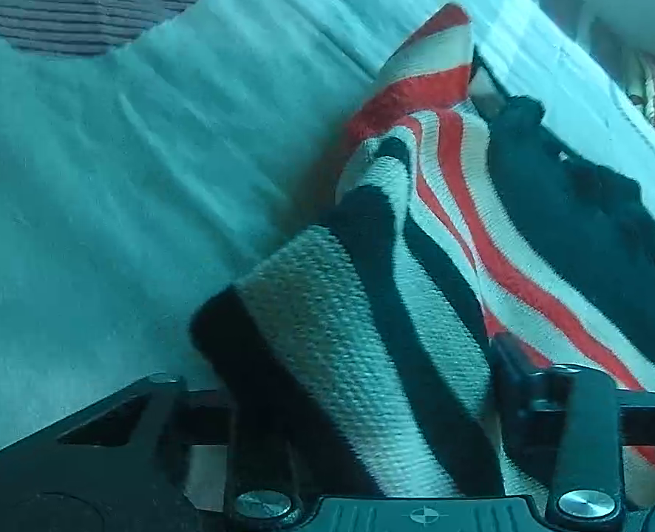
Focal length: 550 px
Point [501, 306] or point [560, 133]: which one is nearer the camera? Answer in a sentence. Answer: Between point [501, 306] and point [560, 133], the one that comes first in depth is point [501, 306].
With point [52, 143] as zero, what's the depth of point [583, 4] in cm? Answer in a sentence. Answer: Relative to point [52, 143], point [583, 4] is further back by 141.1 cm.
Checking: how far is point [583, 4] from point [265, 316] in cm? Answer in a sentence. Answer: The vector from point [583, 4] to point [265, 316] has a length of 190.7 cm.
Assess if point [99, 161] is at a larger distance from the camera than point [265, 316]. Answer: yes
